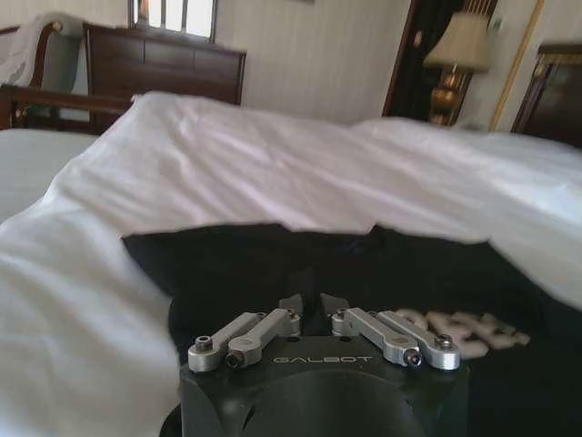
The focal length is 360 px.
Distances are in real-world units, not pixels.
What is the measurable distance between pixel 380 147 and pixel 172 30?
105.06 inches

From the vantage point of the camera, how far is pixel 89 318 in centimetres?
26.4

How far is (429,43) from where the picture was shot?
342.9cm

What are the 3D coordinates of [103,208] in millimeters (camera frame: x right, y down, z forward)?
(-232, -19, 436)

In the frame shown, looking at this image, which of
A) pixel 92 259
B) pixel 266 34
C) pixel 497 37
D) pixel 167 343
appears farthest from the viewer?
pixel 266 34

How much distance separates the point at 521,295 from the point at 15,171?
1149mm

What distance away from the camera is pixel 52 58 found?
7.881 ft

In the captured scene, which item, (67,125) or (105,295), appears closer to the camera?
(105,295)

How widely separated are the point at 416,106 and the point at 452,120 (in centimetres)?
111.8

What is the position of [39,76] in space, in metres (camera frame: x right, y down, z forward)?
(-1.675, -0.972, 2.346)

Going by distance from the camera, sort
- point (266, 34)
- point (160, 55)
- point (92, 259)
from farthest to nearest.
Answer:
point (266, 34) > point (160, 55) > point (92, 259)

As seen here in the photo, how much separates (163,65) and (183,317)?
115.50 inches

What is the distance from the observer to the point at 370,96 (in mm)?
3734

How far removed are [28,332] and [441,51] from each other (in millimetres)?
2754

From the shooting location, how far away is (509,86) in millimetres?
2295

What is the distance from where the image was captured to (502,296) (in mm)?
395

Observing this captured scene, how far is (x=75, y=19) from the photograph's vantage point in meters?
2.43

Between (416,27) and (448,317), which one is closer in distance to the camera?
(448,317)

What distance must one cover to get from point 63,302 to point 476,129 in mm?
2518

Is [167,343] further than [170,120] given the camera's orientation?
No

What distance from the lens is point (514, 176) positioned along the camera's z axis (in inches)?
39.17

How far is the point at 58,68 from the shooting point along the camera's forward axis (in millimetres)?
2521

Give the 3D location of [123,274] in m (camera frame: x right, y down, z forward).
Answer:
(-0.155, 0.046, 0.325)
